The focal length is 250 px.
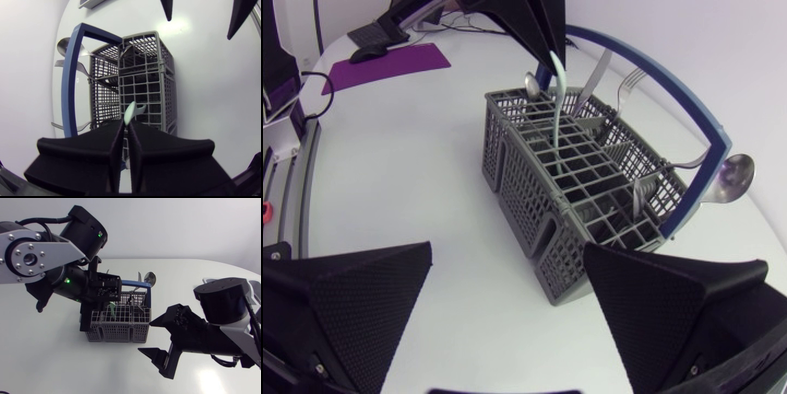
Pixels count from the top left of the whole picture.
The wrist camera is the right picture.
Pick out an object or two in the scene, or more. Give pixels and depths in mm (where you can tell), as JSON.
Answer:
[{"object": "spoon", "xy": [734, 178]}, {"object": "fork", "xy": [630, 83], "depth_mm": 254}, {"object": "utensil", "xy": [561, 86], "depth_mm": 163}]

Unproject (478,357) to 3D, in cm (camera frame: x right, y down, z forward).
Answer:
(-4.1, 15.2, 19.7)

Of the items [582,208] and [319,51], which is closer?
[582,208]

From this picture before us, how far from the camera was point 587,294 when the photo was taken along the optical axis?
0.845 ft

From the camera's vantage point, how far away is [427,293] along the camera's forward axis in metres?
0.226

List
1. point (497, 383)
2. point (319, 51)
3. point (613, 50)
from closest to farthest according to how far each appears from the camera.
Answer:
1. point (613, 50)
2. point (497, 383)
3. point (319, 51)

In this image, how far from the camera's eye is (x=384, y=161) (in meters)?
0.323

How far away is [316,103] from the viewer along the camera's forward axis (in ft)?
1.275

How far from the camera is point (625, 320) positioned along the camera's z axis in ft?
0.224

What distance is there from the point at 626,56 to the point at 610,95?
20.01 inches

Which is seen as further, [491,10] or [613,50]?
[613,50]

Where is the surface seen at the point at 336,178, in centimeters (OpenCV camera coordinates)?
(-27.4, -2.3, 28.6)

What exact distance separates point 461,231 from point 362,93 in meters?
0.422

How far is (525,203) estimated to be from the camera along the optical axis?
0.785ft

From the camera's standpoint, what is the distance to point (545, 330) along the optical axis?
0.225 m

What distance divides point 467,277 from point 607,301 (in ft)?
0.639

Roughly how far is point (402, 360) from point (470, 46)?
828mm

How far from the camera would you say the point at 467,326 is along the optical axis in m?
0.214
